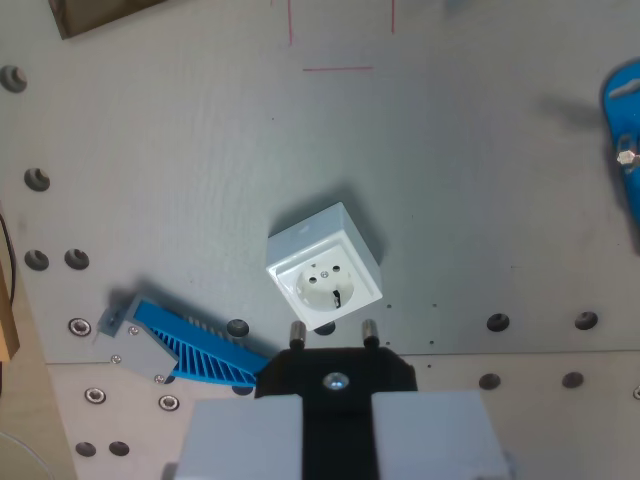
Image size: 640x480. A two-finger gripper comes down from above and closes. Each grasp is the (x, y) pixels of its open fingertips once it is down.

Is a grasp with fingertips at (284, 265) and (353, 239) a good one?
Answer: No

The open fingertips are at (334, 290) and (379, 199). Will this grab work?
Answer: No

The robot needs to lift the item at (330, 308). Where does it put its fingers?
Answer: [[263, 274], [375, 230]]

